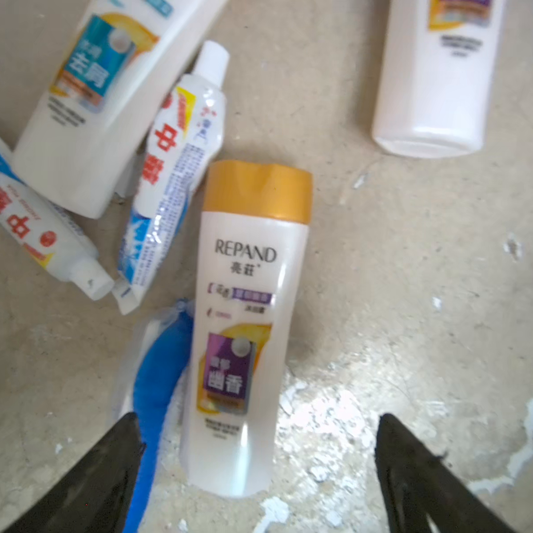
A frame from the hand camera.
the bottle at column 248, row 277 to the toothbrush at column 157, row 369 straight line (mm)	53
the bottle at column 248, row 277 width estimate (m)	0.036
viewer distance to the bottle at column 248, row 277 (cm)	10.8
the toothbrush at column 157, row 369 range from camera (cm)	12.1
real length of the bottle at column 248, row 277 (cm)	11.8
